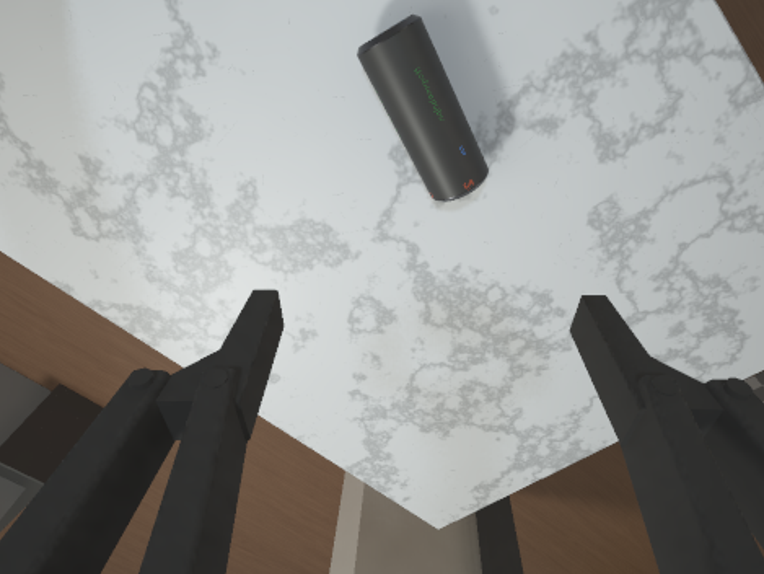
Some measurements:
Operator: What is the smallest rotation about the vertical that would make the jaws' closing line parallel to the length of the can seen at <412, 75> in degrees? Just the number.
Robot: 61
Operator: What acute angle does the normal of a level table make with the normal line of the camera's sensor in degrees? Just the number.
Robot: 34
